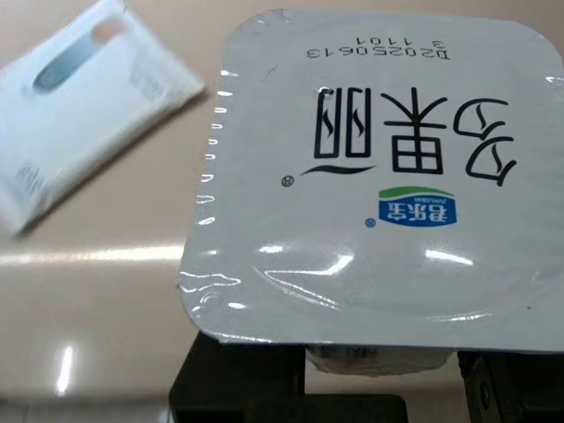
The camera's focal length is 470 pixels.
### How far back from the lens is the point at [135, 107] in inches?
10.6

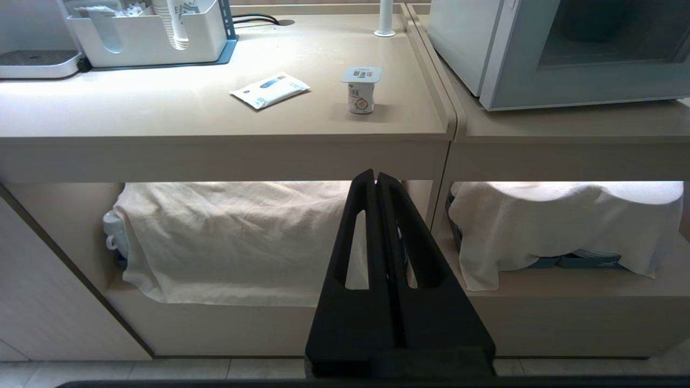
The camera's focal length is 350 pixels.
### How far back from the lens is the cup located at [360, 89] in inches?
22.4

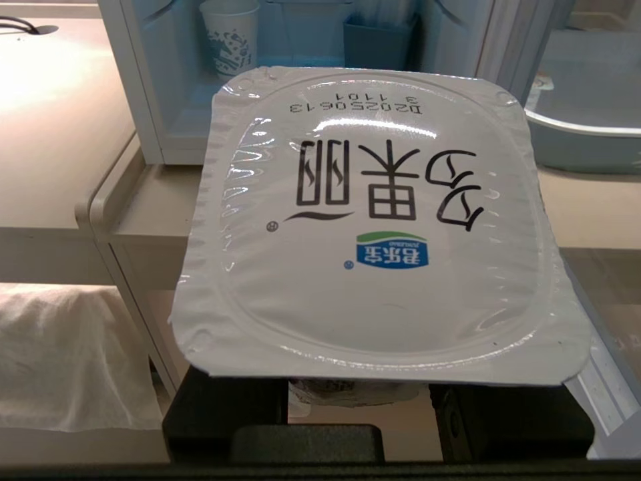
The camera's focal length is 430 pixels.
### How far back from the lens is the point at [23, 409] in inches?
31.3

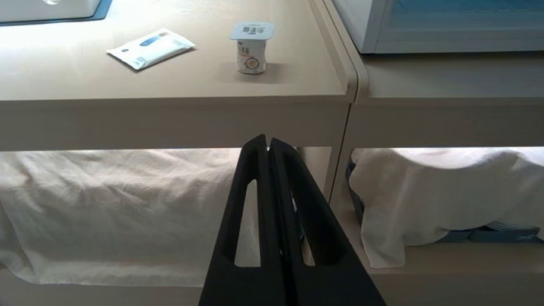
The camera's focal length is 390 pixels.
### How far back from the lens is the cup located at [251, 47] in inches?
22.4

